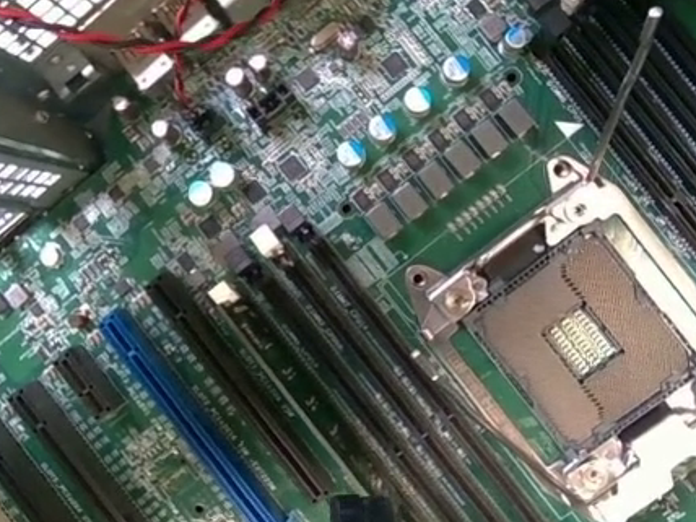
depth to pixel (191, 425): 20.3 centimeters
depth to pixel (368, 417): 20.8 centimeters
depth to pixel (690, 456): 19.6 centimeters
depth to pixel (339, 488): 21.0 centimeters
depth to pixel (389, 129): 20.0 centimeters
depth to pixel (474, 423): 21.0 centimeters
